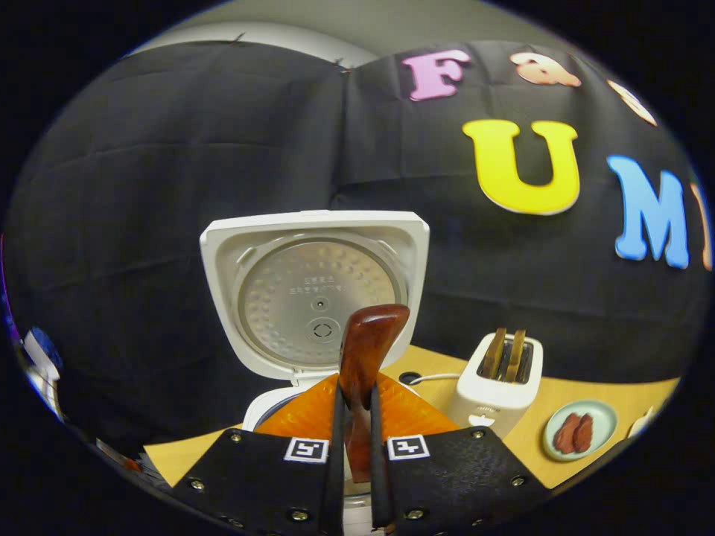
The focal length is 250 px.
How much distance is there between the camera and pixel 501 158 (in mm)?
501

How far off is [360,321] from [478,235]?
0.622 m

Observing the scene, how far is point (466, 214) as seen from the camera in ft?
1.993

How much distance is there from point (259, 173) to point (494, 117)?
2.923ft

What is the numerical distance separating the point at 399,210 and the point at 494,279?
0.371m

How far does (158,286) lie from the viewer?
2.056ft

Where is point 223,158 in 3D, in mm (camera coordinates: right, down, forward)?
(-551, -514, 777)

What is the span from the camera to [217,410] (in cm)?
70.3

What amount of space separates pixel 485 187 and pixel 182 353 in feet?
3.840

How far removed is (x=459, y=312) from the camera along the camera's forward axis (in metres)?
0.666

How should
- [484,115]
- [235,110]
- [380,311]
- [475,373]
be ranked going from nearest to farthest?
[380,311] → [475,373] → [484,115] → [235,110]

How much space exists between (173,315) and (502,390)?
0.957 meters

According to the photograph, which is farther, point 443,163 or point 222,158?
point 222,158

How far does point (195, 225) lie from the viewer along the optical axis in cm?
75.3

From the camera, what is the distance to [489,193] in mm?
546

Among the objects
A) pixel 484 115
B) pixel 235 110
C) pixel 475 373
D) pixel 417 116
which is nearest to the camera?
pixel 475 373

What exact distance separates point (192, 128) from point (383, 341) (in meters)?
1.157

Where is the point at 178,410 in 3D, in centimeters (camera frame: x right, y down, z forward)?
(-69.6, 62.4, 56.3)

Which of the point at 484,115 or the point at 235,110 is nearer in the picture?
the point at 484,115

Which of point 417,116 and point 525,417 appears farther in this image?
point 417,116

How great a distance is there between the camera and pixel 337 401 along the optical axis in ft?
0.326

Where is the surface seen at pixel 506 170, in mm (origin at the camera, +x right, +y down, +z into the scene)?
(399, -300, 502)

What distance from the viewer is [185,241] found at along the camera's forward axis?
2.378 ft
